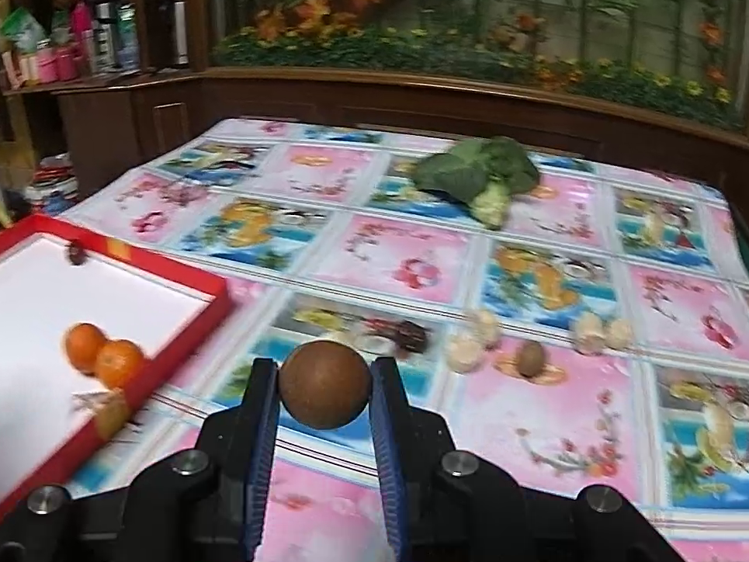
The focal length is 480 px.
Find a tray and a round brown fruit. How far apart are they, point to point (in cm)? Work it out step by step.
Tray: at (8, 429), depth ≈ 24.3 cm
Round brown fruit: at (323, 380), depth ≈ 10.4 cm
Gap across the image ≈ 21.6 cm
Depth gap = 24.3 - 10.4 = 13.9 cm
Total distance = √(gap across the image² + depth gap²) = √(21.6² + 13.9²) = 25.7 cm
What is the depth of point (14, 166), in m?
2.023
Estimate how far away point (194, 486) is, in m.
0.068
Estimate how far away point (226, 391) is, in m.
0.293
